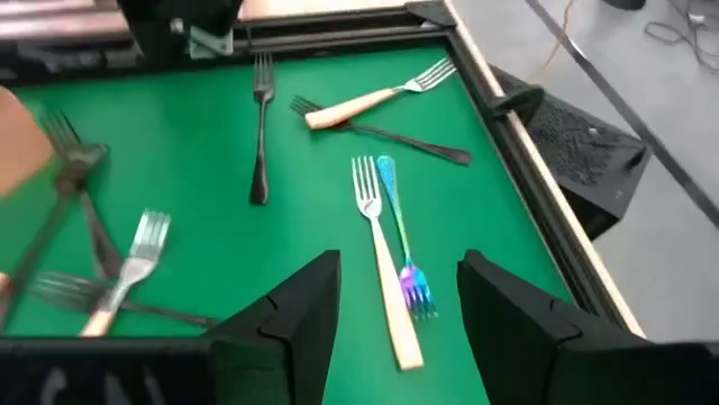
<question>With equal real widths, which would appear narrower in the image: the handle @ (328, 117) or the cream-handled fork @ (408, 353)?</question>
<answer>The handle</answer>
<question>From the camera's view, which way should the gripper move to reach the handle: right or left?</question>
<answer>Left</answer>
